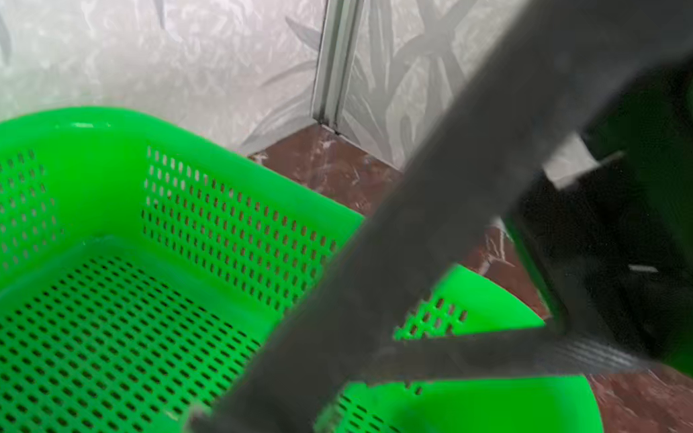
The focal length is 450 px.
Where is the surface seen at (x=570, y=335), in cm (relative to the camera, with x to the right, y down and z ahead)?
(5.7, 2.9, 12.1)

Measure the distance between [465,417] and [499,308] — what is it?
67mm

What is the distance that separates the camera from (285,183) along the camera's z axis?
297 mm

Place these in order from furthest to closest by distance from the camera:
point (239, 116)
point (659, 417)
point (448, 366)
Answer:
point (239, 116), point (659, 417), point (448, 366)

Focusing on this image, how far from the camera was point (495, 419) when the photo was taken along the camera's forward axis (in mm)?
256

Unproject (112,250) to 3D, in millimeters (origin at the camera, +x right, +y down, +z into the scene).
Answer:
(-184, 25, 341)

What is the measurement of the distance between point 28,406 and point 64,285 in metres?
0.09

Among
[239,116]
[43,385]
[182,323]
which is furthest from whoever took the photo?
[239,116]

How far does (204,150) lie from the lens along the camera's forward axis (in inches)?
12.15

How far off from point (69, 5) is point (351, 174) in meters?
0.29

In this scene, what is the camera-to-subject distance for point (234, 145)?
0.53 meters

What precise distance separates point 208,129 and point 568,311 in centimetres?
43.0

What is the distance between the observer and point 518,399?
0.25m

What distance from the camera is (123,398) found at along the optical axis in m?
0.26

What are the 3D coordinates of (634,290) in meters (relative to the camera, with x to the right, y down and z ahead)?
(0.070, 0.017, 0.116)

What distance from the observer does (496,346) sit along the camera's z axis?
4.83 inches

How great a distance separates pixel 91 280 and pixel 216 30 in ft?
0.81

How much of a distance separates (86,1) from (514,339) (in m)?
0.35

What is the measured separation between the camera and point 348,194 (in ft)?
1.54

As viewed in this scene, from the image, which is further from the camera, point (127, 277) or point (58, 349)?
point (127, 277)

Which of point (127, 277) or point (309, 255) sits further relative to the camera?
point (127, 277)

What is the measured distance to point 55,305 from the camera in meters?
0.29

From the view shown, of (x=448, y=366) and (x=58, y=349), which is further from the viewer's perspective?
(x=58, y=349)
